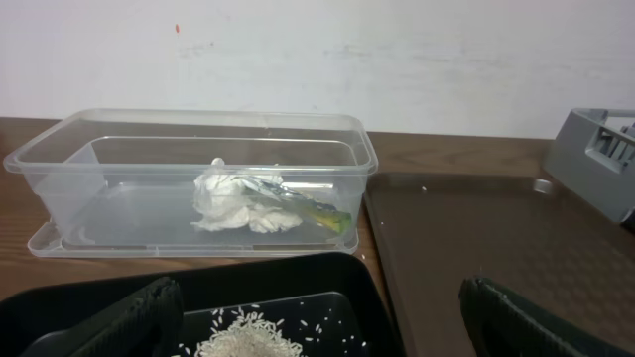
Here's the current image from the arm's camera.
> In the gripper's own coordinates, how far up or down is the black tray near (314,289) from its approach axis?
down: 14.1 centimetres
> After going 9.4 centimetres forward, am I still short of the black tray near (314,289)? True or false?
true
